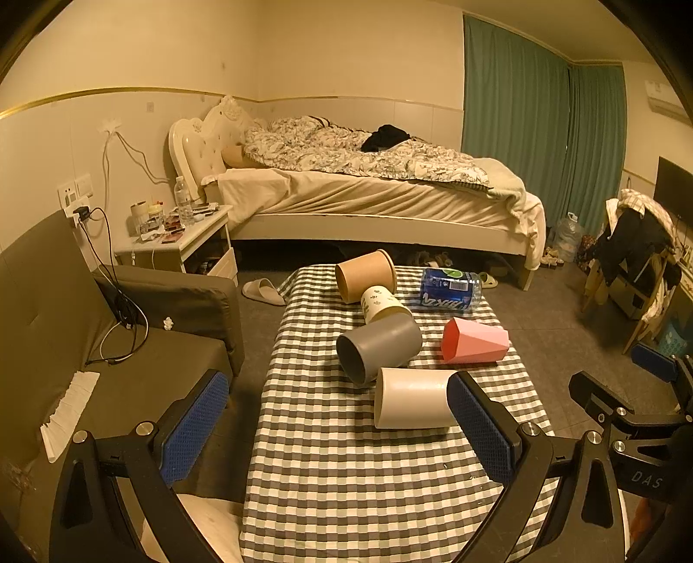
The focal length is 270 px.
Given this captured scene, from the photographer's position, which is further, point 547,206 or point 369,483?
point 547,206

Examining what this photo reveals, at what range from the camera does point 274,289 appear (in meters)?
1.35

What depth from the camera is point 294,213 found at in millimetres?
1282

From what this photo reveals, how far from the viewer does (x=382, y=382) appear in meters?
0.27

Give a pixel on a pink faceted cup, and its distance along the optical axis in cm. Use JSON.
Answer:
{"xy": [476, 342], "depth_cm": 33.4}

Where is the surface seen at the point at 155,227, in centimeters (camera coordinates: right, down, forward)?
(-72.7, -27.9, 86.3)

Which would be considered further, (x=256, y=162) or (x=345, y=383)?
(x=256, y=162)

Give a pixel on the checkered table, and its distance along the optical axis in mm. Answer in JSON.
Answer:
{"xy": [346, 477], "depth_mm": 238}

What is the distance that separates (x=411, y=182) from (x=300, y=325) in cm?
107.1

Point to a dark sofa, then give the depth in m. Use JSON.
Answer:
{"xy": [130, 346], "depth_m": 0.619}

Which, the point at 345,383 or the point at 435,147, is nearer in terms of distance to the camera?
the point at 345,383

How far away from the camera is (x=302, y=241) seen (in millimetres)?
1658

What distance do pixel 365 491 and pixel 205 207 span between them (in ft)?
4.00

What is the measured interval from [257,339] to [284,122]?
5.091 ft

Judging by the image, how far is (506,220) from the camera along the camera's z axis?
1.21 m

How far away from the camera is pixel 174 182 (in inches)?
46.63

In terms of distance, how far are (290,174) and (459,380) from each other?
133.8 centimetres

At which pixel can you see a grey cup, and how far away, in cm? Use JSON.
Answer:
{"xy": [381, 346], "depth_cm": 32.0}

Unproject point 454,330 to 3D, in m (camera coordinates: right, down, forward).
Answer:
(0.167, 0.048, 0.352)

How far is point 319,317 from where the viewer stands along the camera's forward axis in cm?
44.7

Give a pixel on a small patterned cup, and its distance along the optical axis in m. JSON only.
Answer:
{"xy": [383, 302], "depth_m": 0.380}

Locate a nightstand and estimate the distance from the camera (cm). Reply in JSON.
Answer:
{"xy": [182, 242], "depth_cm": 82.9}

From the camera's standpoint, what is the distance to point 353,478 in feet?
0.77
